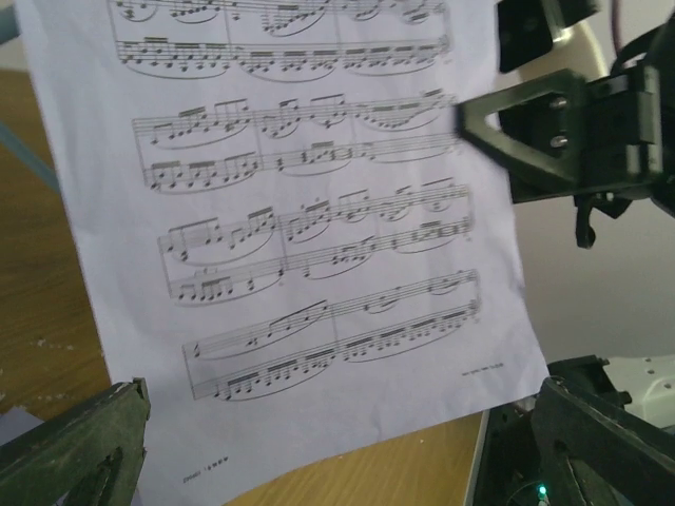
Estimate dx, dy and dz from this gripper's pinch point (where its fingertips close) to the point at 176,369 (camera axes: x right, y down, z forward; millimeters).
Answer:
(-62, 9, 63)

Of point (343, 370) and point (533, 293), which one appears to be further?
point (533, 293)

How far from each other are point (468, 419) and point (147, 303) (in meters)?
0.46

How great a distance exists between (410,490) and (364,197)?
1.006ft

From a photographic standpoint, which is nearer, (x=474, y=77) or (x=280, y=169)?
(x=280, y=169)

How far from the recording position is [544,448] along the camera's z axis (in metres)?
0.09

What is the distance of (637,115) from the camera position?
8.33 inches

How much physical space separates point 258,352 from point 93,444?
0.10m

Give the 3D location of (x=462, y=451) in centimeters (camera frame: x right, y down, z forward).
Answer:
(13.9, 21.4, 45.3)

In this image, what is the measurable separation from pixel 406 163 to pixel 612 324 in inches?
25.86

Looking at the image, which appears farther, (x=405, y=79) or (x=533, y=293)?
(x=533, y=293)

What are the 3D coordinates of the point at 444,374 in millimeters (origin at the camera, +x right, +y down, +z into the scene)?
(55, 59, 207)

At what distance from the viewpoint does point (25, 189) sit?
1.227ft

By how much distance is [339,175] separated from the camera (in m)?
0.18

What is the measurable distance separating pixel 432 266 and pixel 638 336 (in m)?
0.65

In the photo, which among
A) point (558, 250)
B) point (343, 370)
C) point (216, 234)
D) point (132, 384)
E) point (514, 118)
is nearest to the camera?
point (132, 384)

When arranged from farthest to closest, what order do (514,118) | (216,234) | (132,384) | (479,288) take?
(514,118) > (479,288) > (216,234) > (132,384)

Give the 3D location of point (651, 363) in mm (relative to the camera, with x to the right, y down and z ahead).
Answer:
(312, 105, 405)

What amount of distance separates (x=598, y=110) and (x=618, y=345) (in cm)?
60.6

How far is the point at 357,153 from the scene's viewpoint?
0.617 ft

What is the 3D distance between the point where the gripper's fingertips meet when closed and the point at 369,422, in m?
0.11

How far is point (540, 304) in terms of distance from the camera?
70.9 centimetres

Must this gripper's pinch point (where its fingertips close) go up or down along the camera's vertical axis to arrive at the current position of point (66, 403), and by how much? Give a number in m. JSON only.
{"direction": "down", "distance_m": 0.061}

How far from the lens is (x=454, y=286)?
213 mm

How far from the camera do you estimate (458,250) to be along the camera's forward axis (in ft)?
0.69

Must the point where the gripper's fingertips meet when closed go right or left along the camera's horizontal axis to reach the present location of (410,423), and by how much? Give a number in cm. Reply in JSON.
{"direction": "right", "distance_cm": 3.5}

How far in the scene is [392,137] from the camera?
0.19 metres
